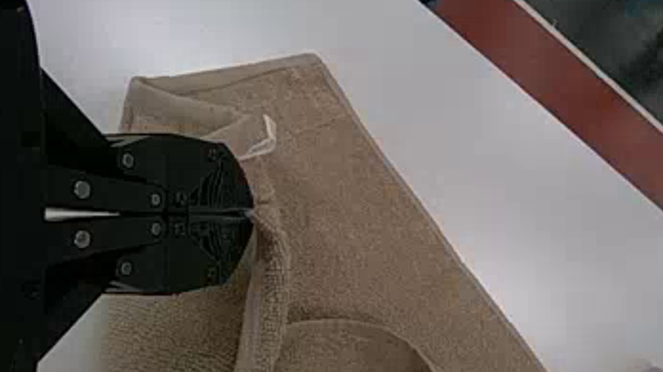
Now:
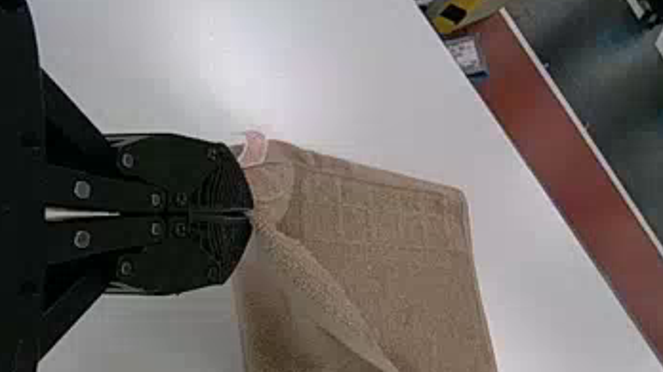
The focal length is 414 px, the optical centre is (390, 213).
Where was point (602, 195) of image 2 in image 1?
[588, 89]
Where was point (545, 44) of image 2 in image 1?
out of view
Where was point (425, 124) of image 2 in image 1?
[344, 23]
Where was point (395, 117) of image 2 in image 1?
[306, 21]
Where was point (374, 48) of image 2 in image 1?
out of view
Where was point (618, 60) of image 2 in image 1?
out of view
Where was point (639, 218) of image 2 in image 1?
[630, 102]
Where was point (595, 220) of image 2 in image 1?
[586, 115]
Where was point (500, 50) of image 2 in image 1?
out of view
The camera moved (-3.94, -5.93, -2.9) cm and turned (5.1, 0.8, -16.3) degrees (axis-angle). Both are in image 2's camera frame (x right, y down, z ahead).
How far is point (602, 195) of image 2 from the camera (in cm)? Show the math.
Same point in image 1: (588, 89)
Lens distortion: small
Without the rotation = (588, 89) rotated by (-5.1, -0.8, 16.3) degrees = (599, 186)
Shift in y = 186 - 195 = -9 px, too small to triangulate
Estimated depth ≈ 270.1 cm
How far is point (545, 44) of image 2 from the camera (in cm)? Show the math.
Same point in image 1: out of view, so can't triangulate
Estimated depth ≈ 302.5 cm
